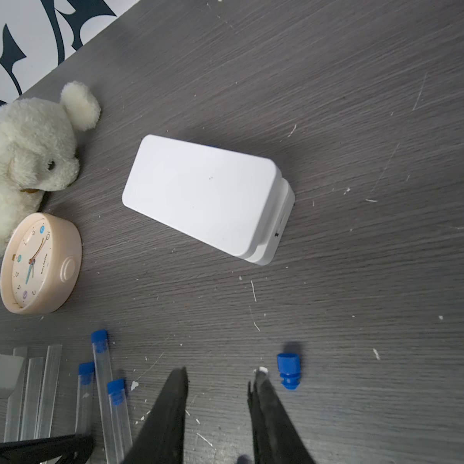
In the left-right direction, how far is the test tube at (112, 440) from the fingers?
Left 11.3cm.
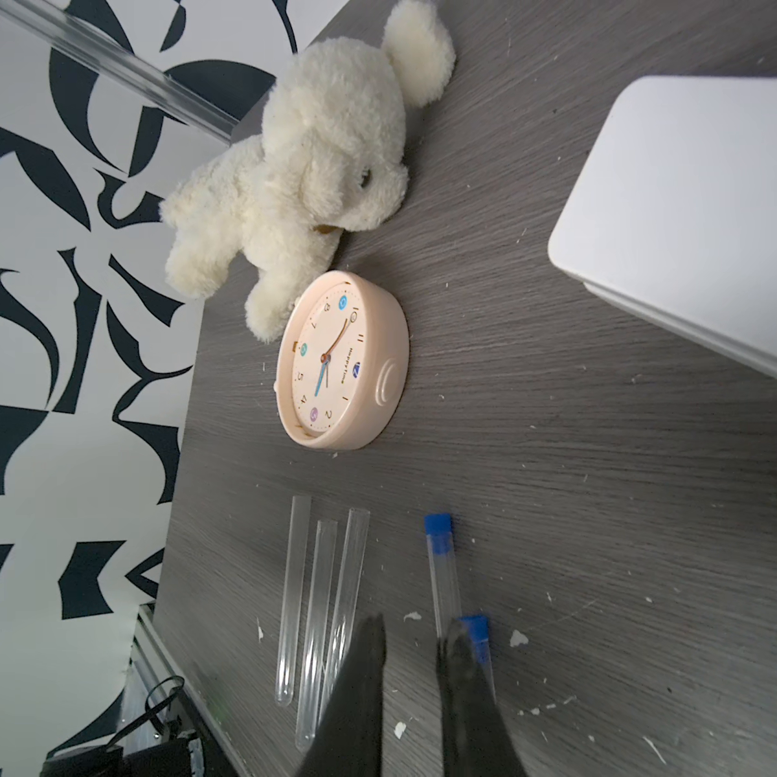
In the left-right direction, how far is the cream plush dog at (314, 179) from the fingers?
Left 7.5cm.
